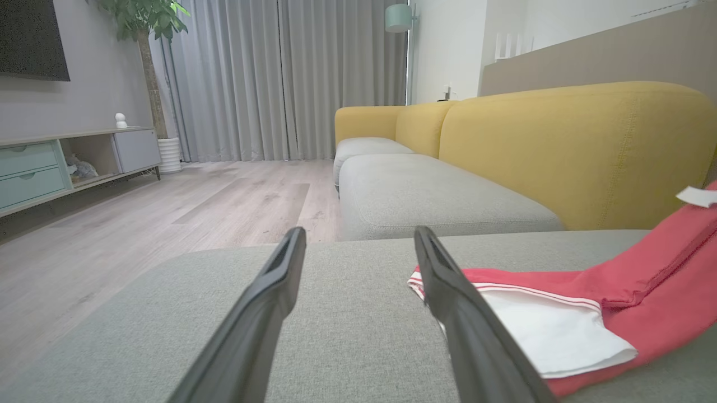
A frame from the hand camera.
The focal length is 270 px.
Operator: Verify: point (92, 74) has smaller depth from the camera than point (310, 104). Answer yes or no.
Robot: Yes
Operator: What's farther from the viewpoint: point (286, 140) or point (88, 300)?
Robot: Point (286, 140)
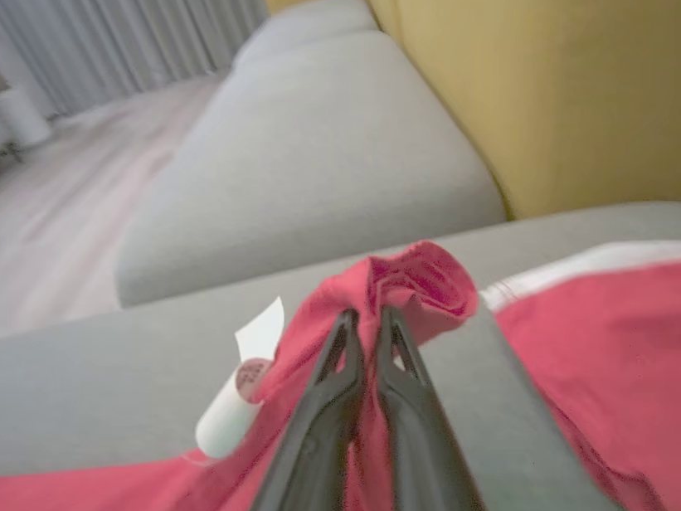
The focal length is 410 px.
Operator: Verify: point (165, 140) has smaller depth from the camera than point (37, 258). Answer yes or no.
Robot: No
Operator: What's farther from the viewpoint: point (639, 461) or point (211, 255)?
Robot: Point (211, 255)
